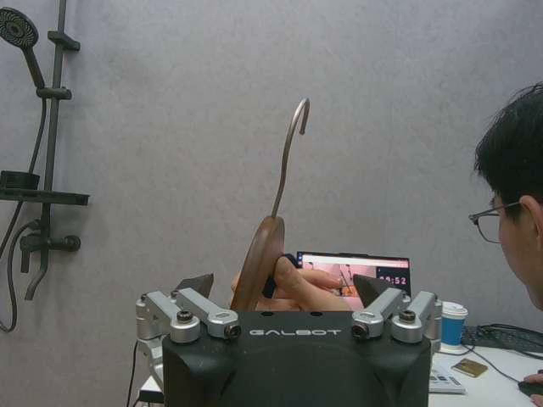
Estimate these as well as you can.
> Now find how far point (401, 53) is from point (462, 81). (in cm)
About 23.8 centimetres, straight-line.
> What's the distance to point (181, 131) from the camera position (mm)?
It's about 1208 millimetres away.
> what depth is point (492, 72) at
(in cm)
Roughly 117.3 centimetres.
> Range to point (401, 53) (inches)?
Depth: 46.6 inches.
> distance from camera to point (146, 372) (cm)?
118.1 centimetres from the camera.
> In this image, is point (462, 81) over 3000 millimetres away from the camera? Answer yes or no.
No
